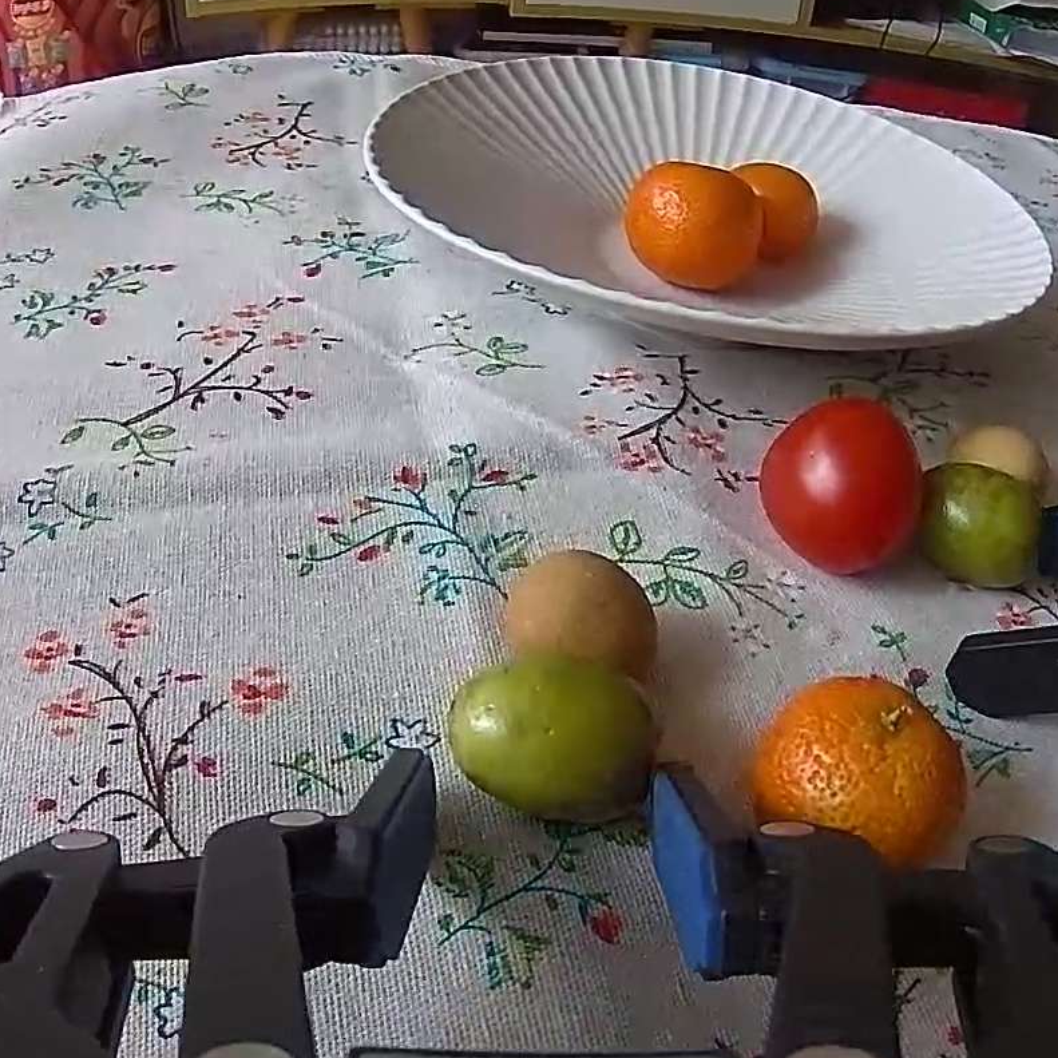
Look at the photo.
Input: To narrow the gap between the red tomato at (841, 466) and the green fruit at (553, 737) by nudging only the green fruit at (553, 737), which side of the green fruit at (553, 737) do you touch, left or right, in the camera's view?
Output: left
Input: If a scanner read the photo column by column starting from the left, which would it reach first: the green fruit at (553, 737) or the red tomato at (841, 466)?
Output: the green fruit
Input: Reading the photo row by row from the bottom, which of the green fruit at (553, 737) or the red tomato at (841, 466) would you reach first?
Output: the green fruit
